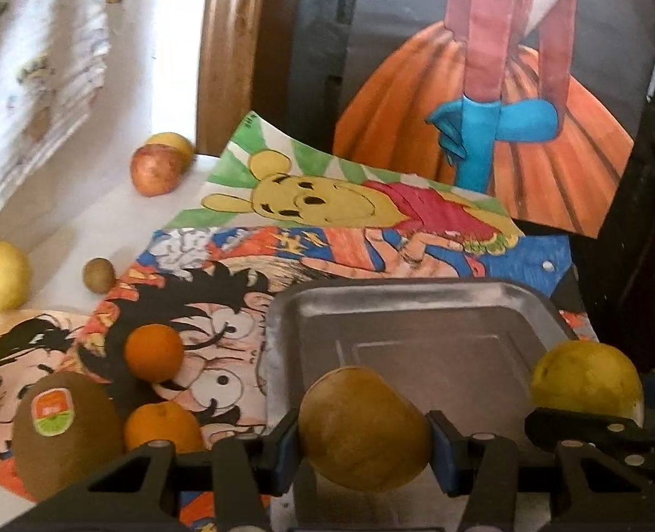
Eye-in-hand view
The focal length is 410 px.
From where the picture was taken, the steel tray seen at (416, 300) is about 28 cm away.
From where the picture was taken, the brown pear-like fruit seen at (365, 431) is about 11 cm away.
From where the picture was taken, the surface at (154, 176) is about 41 cm away.
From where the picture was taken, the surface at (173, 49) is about 46 cm away.
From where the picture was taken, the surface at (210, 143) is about 52 cm away.
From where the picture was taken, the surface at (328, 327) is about 26 cm away.
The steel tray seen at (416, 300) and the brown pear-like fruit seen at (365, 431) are 18 cm apart.
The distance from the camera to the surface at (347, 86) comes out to 67 cm.
